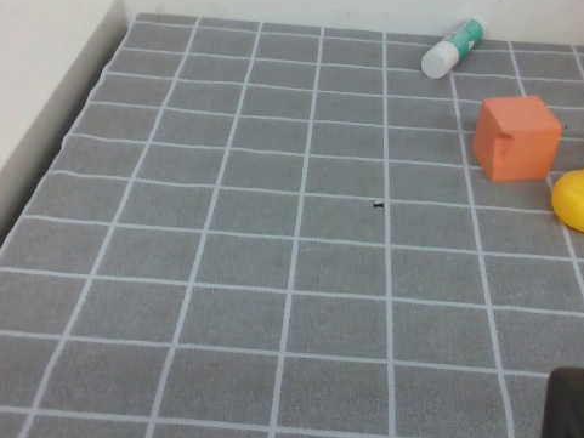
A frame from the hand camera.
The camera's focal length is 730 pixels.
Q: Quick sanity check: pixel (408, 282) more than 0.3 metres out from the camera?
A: yes
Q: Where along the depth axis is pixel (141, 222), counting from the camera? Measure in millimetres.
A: approximately 408 millimetres
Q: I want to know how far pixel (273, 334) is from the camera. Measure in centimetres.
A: approximately 34.5 centimetres
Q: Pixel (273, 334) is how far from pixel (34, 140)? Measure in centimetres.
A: approximately 21.7 centimetres
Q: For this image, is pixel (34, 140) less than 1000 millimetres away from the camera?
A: yes
